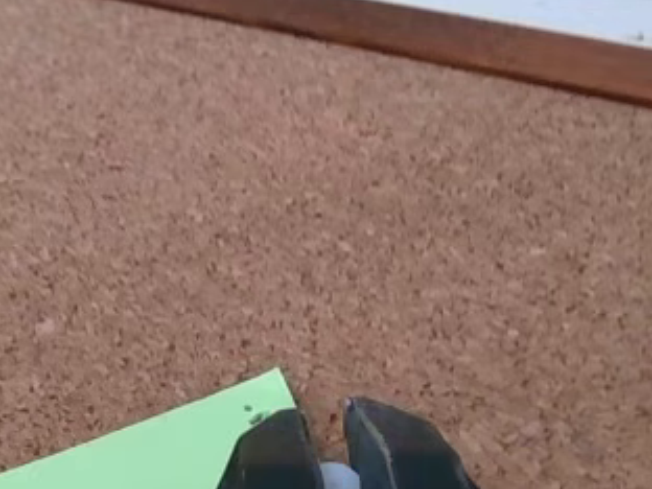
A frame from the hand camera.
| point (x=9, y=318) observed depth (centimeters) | 12.9 |
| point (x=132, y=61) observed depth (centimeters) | 18.9 |
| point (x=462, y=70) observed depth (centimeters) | 17.9 |
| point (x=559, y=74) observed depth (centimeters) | 17.3 |
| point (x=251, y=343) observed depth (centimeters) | 12.4 |
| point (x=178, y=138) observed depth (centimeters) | 16.5 |
